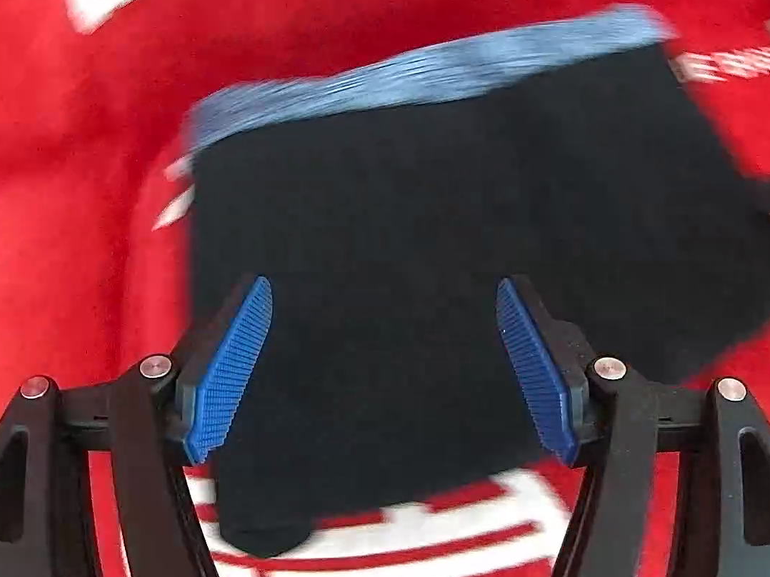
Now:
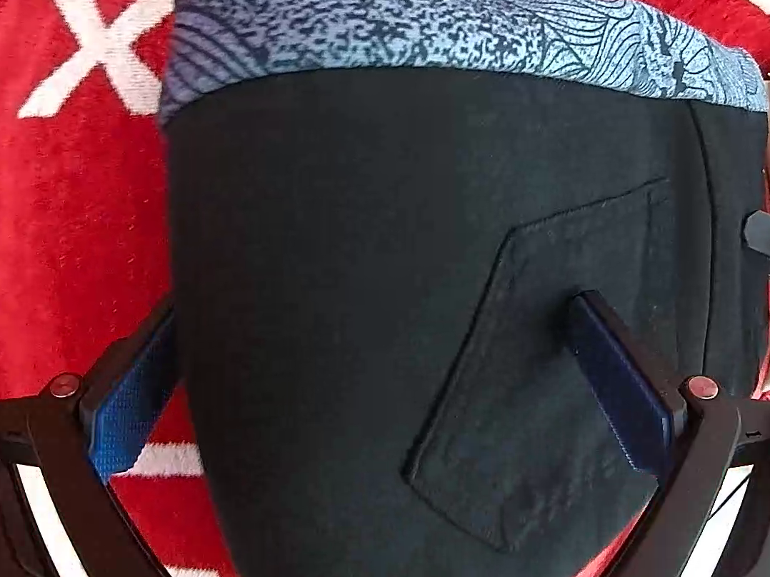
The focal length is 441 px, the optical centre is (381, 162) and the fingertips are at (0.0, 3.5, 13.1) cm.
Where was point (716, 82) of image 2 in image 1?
[543, 52]
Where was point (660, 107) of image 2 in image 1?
[470, 105]
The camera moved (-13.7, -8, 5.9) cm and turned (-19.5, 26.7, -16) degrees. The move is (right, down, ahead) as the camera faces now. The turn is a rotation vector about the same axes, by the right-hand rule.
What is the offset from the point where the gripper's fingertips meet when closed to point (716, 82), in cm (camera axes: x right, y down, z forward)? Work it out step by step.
Match in image 1: (543, 52)
Lens distortion: too large to triangulate
Depth by eye: about 14.8 cm
Right of the camera: about 14.5 cm
Down from the camera: about -3.5 cm
Offset = (right, down, depth) - fingertips = (14.5, -3.5, 14.8) - (0.0, 3.5, 13.1) = (14.5, -7.0, 1.7) cm
Between the fingers? no
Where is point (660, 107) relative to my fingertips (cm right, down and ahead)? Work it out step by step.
Match in image 1: (470, 105)
Lens distortion: too large to triangulate
Depth by eye: about 13.2 cm
Right of the camera: about 9.8 cm
Down from the camera: about -1.9 cm
Offset = (right, down, depth) - fingertips = (9.8, -1.9, 13.2) - (0.0, 3.5, 13.1) = (9.8, -5.4, 0.1) cm
Between the fingers? no
